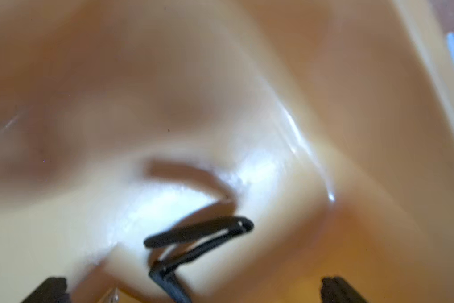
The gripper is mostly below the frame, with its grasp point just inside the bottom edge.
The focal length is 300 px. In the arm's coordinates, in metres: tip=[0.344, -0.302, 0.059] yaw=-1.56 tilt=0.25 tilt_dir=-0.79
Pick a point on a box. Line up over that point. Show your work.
Box: at (257, 168)
Spot straight below the gripper: (172, 219)
Gap right in the picture ≈ 0.038 m
Gap up in the picture ≈ 0.021 m
Picture right, in the arm's axes = (cos(yaw), sin(yaw)) = (cos(-1.56), sin(-1.56)) = (0.011, -1.000)
Picture up, in the arm's axes = (-sin(yaw), cos(yaw)) = (1.000, 0.011)
Move = gap right × picture right + gap up × picture up = 0.038 × (0.011, -1.000) + 0.021 × (1.000, 0.011) = (0.021, -0.038) m
Target = tip + move = (0.344, -0.302) + (0.021, -0.038) = (0.365, -0.340) m
Length of the move = √(0.021² + (-0.038)²) = 0.043 m
Lined up before the move (within 0.02 m)? 0.043 ≥ 0.02, so no
